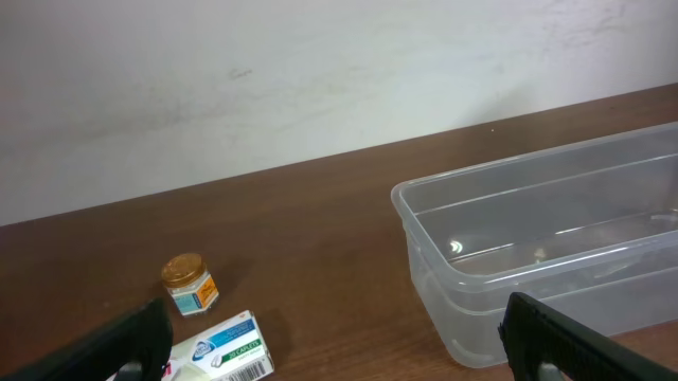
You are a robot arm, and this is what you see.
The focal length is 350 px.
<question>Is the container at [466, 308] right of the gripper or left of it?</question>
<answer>Right.</answer>
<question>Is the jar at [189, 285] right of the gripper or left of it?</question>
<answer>Left.</answer>
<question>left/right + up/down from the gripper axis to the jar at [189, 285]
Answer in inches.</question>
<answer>It's 5.5 inches left and 5.6 inches down.</answer>
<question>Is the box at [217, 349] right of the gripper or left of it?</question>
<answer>Left.</answer>
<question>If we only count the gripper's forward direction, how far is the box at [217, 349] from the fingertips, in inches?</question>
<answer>Approx. 4.3 inches.</answer>
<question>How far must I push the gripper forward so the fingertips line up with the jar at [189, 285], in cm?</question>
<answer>Around 17.3 centimeters forward.</answer>
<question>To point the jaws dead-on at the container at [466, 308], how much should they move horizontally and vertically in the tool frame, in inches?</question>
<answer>It's 3.1 inches right and 3.4 inches down.</answer>
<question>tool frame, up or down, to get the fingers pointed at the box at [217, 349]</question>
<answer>Shift down.</answer>
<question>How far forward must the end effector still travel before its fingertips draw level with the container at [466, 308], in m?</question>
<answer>0.087 meters.</answer>
